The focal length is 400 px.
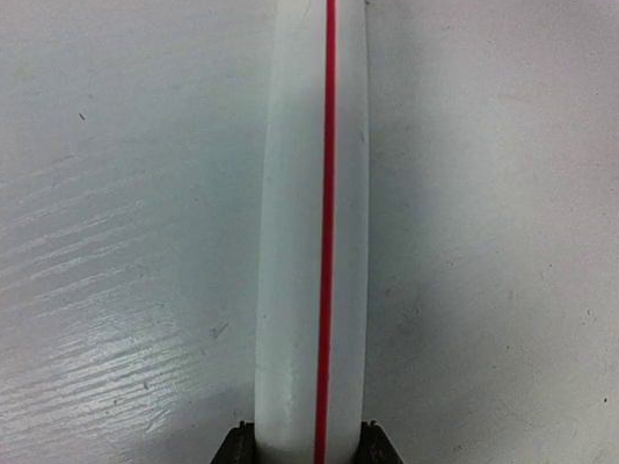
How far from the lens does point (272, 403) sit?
93mm

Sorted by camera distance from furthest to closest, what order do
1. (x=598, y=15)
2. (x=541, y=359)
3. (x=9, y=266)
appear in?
(x=598, y=15) → (x=541, y=359) → (x=9, y=266)

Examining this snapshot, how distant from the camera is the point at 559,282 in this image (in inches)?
4.90

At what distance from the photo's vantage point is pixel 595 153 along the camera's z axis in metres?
0.140

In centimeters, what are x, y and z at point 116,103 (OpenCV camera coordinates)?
(-5.5, -3.7, 10.2)

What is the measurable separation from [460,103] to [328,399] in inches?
4.00

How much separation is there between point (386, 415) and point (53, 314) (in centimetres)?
9.6

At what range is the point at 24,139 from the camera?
0.309 ft

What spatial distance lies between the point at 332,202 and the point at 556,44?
140 millimetres

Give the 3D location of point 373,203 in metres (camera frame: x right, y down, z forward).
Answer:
(0.018, -0.008, 0.111)

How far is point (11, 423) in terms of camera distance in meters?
0.083

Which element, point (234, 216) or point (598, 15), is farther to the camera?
point (598, 15)

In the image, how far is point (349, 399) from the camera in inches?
3.68

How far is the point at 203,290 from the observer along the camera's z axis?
10.0cm

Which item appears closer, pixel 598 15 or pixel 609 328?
pixel 609 328

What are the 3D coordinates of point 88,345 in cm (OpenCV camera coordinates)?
(-5.8, 2.9, 9.1)

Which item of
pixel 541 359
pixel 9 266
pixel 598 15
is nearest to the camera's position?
pixel 9 266

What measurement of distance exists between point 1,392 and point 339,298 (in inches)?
3.94

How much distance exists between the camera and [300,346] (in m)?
0.096

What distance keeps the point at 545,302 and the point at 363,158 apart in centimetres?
8.2

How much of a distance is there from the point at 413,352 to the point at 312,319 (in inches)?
1.31

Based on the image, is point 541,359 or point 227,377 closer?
point 227,377

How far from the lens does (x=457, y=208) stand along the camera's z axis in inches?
4.64
